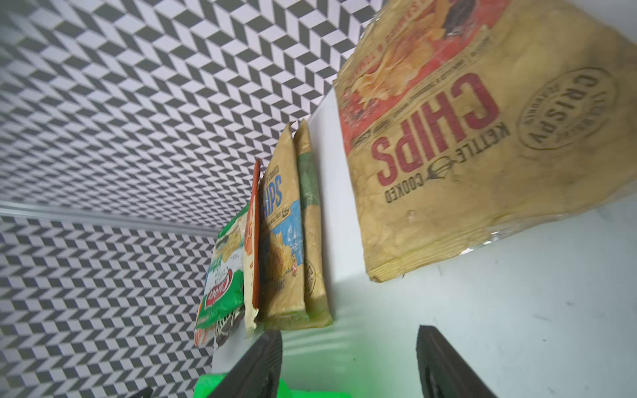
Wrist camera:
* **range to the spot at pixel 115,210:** 68.7 centimetres.
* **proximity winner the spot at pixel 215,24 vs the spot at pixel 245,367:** The spot at pixel 245,367.
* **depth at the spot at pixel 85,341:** 56.2 centimetres.
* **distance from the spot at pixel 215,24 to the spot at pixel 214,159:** 30.3 centimetres.
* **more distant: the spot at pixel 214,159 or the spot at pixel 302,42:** The spot at pixel 214,159.
